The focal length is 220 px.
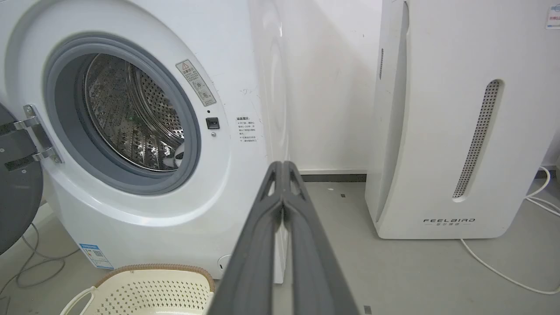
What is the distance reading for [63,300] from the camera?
59.1 centimetres

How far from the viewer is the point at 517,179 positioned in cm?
51.7

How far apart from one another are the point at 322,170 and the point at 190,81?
2.427ft

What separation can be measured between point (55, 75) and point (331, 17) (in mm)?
752

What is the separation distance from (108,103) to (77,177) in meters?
0.209

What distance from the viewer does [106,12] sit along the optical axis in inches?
12.97

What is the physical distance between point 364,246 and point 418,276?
15.7cm

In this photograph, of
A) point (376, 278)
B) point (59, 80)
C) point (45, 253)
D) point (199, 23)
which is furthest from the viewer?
point (45, 253)

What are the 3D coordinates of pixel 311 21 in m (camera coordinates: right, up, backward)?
(0.110, 0.456, -0.727)

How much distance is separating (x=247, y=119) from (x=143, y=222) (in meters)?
0.396

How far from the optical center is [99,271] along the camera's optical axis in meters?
0.676

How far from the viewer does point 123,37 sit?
347 millimetres

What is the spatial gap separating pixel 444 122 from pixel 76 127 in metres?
0.836

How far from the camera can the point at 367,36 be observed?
0.728 metres

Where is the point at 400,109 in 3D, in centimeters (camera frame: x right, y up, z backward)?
(29.2, 11.1, -51.4)

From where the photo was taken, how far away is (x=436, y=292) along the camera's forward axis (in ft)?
1.749

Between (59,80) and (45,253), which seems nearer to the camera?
(59,80)

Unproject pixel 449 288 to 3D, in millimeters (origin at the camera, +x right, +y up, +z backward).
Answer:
(443, -346, -537)

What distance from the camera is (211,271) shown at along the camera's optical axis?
1.884ft

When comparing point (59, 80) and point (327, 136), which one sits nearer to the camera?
point (59, 80)

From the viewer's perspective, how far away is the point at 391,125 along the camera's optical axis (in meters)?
0.540

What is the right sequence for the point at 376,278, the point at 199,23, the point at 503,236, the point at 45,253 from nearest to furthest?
the point at 199,23, the point at 376,278, the point at 503,236, the point at 45,253

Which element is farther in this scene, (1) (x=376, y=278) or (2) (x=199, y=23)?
(1) (x=376, y=278)
